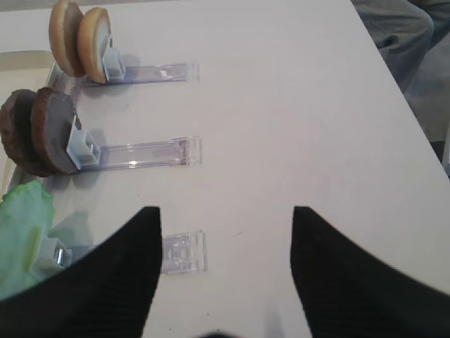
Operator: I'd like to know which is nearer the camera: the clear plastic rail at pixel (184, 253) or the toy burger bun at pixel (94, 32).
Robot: the clear plastic rail
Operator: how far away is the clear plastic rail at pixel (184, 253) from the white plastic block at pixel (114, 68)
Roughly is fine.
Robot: 28cm
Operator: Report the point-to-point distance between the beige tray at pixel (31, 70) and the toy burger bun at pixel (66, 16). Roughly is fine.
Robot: 15cm
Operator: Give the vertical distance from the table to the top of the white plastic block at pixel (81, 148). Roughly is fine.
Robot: 4cm
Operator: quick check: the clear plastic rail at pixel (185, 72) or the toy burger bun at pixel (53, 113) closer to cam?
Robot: the toy burger bun
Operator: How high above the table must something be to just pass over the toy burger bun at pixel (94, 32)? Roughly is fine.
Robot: 10cm
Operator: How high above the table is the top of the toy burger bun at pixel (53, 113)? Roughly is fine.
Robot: 10cm
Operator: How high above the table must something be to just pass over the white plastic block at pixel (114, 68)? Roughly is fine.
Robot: 4cm
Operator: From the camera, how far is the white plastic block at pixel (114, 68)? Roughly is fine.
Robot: 47cm
